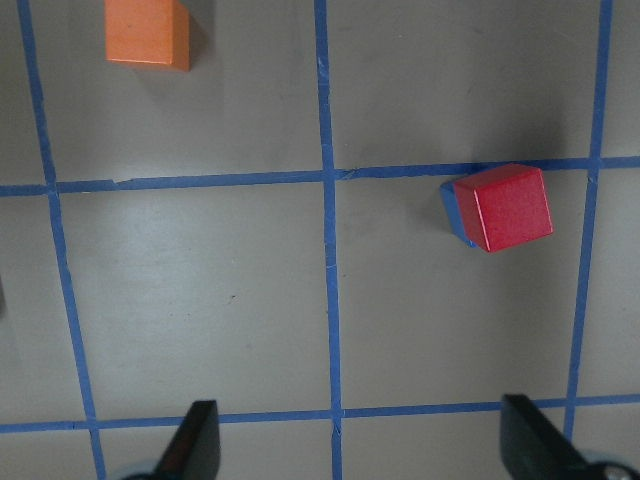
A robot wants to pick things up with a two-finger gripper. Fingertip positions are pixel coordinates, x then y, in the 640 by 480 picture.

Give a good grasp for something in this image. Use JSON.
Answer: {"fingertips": [[487, 153], [506, 254]]}

